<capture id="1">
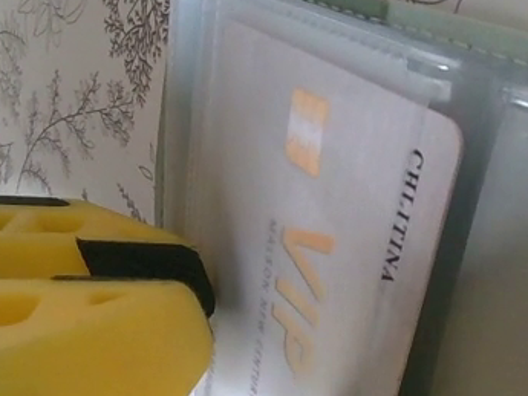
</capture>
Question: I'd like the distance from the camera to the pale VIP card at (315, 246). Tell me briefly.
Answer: It's roughly 3.7 inches from the lens.

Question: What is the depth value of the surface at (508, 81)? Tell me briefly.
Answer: 2.6 inches from the camera.

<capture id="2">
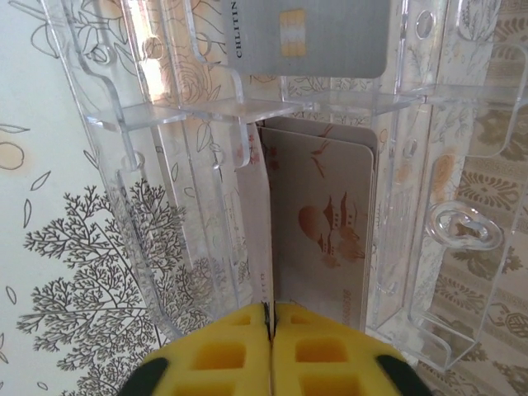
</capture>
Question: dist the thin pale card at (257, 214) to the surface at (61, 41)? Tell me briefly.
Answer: That's roughly 3.2 inches.

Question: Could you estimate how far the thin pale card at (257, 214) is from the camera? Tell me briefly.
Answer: Depth: 3.3 inches.

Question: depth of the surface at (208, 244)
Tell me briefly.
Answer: Maybe 6.1 inches.

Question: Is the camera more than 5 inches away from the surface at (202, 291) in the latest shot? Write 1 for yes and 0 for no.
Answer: 1

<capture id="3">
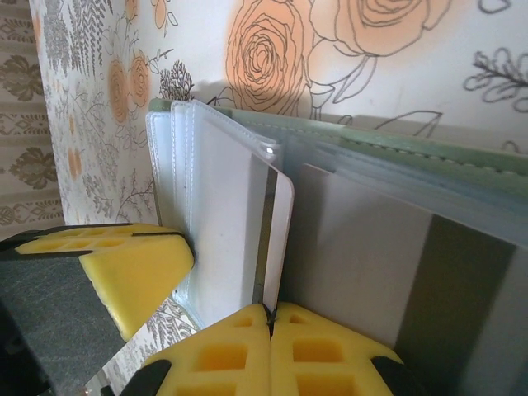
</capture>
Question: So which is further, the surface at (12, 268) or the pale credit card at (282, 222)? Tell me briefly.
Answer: My answer is the surface at (12, 268).

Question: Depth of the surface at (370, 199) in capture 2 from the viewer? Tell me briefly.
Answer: Close to 3.2 inches.

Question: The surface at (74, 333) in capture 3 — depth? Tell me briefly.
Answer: Around 4.4 inches.

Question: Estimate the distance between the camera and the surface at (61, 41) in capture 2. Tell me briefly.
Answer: It's 3.8 inches away.

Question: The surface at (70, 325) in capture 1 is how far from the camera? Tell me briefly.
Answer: It's roughly 3.4 inches from the lens.

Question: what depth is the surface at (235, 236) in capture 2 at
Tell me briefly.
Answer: Maybe 6.4 inches.

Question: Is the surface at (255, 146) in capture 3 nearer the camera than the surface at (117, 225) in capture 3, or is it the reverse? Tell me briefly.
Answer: The surface at (255, 146) in capture 3 is in front.

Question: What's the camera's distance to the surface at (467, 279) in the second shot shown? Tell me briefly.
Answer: Looks like 14.9 inches.

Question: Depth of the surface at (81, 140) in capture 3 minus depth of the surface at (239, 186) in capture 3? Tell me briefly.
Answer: The gap is 8.5 inches.

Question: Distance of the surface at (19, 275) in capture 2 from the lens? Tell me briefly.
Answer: It's about 4.4 inches away.

